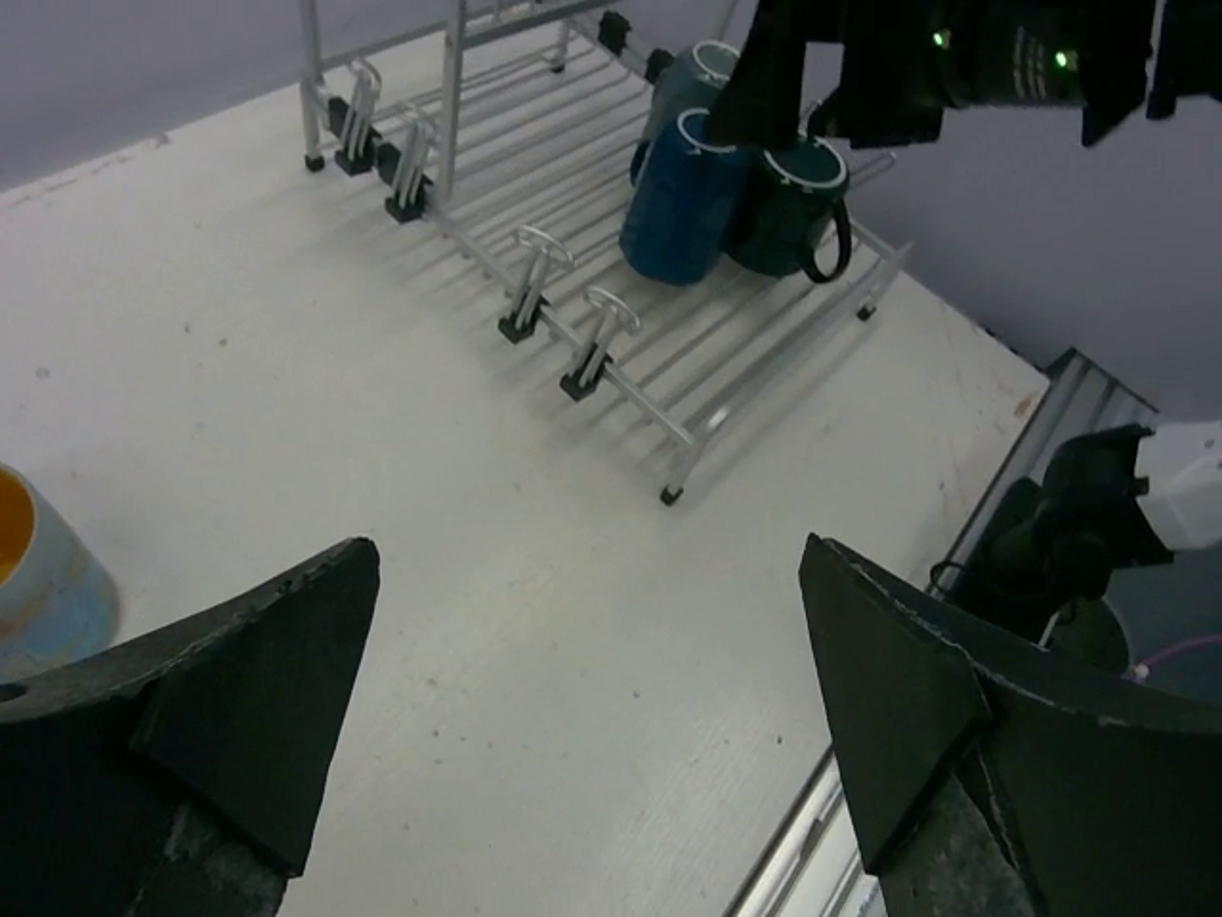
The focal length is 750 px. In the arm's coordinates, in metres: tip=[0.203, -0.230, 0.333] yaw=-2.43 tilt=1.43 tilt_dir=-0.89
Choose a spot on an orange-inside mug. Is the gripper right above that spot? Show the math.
Orange-inside mug: at (39, 574)
Spot straight below the gripper: (475, 824)
Gap right in the image ≈ -0.208 m
Gap up in the image ≈ 0.082 m
Image right, in the arm's axes = (cos(yaw), sin(yaw)) = (cos(-2.43), sin(-2.43)) = (-0.757, -0.653)
Image up, in the arm's axes = (-sin(yaw), cos(yaw)) = (0.653, -0.757)
Move = gap right · image right + gap up · image up = -0.208 · (-0.757, -0.653) + 0.082 · (0.653, -0.757) = (0.211, 0.074) m
Target = tip + move = (0.203, -0.230) + (0.211, 0.074) = (0.414, -0.156) m
Distance to move = √(0.211² + 0.074²) = 0.224 m
Lined up (within 0.02 m)? 0.224 ≥ 0.02, so no
